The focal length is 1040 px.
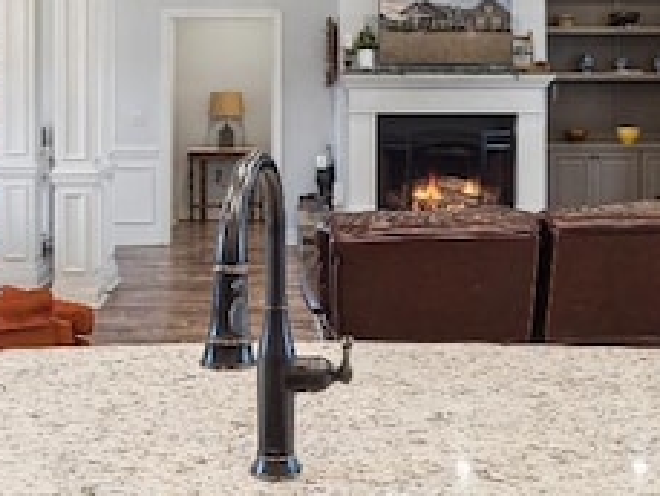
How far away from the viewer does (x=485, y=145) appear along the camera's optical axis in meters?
8.21

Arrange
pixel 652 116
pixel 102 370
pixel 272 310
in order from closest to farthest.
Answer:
pixel 272 310 < pixel 102 370 < pixel 652 116

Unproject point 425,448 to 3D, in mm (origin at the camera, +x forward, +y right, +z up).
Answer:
(1271, 111, -236)

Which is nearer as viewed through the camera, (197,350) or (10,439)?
(10,439)

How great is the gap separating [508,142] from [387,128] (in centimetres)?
95

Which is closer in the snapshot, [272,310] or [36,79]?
[272,310]

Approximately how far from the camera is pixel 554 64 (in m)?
8.77

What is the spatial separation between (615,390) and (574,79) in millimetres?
7354

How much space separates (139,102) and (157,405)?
7765 mm

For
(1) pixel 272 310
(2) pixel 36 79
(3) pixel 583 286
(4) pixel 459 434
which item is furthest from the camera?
(2) pixel 36 79

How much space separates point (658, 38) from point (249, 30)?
15.1ft

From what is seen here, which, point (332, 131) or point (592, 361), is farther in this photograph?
point (332, 131)

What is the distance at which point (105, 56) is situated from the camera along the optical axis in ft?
23.2

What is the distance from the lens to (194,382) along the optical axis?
1.54 m

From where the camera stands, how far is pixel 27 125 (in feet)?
22.6

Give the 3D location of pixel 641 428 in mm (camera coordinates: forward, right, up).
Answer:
(1368, 394, -226)

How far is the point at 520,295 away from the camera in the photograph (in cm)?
389

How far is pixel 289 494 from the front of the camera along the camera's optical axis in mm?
1121

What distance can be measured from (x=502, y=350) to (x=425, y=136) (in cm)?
655

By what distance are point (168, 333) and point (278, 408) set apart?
4.80m

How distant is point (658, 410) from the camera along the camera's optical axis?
145 cm

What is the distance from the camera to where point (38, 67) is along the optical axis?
24.3 ft

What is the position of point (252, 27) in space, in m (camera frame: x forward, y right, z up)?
(11.46, -0.88, 2.48)
